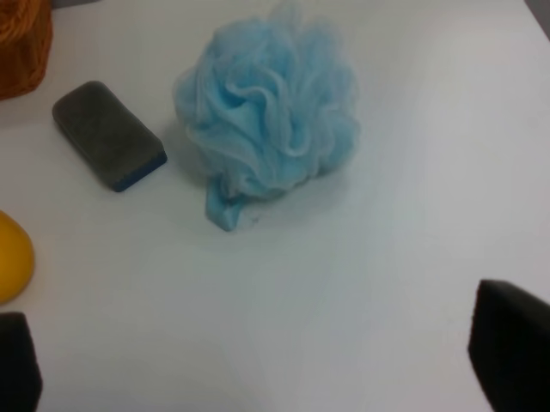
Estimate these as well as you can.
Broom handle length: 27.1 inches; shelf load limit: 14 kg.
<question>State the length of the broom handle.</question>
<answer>The broom handle is 27.1 inches long.</answer>
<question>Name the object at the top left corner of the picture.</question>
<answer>It is a brown woven item that looks like a basket.</answer>
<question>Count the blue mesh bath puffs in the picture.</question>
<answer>There is one blue mesh bath puff.</answer>
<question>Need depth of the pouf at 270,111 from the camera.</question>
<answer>Approximately 291 mm.</answer>
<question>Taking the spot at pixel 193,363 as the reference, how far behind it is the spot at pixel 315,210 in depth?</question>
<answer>Approximately 53 mm.</answer>
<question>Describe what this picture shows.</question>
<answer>A light blue mesh bath puff sits on a white surface near a dark grey block, with a yellow rounded object and part of a brown woven item at the left edge and dark gripper tips at the lower corners.</answer>
